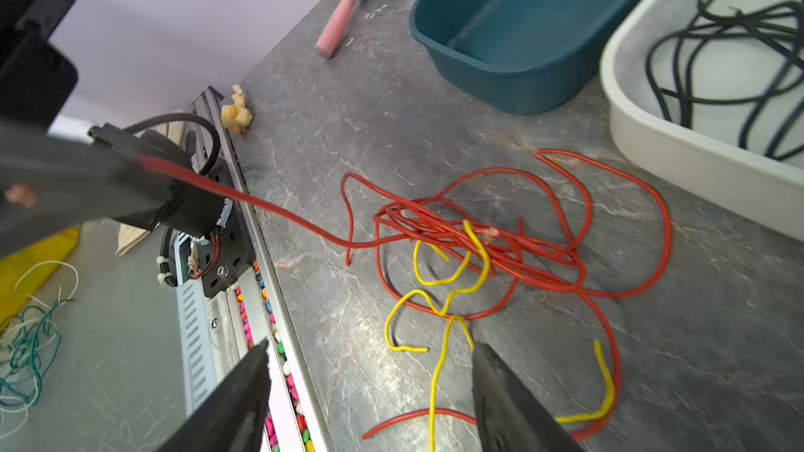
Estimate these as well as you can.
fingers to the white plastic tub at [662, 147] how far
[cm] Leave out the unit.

18.9

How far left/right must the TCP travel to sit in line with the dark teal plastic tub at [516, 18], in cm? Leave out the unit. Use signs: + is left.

-15.2

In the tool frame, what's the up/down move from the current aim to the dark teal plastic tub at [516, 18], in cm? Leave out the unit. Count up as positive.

+8.9

